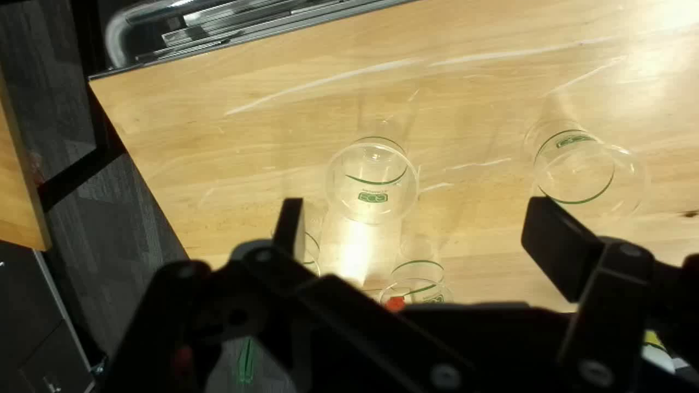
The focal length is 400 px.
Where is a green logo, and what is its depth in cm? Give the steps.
Position in the image: (374, 198)
Opposite edges: (357, 197), (387, 198)
Size in pixels = sqrt((387 - 357)^2 + (198 - 197)^2) = 30 px
Physical size ≈ 3.8 cm
Depth = focal length * physical size / size in pixels = 400 * 3.8 / 30 = 50.7 cm
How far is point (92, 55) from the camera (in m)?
1.282
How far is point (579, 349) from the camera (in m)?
0.071
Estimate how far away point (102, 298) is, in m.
2.231
